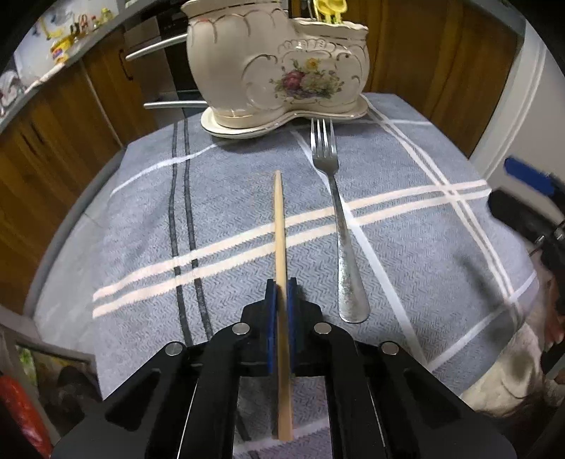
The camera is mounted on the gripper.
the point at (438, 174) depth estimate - 7.0 inches.
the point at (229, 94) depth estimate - 5.8 inches.
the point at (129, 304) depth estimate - 4.8 inches.
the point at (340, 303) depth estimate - 4.8 inches.
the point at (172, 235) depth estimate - 5.9 inches.
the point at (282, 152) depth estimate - 7.6 inches.
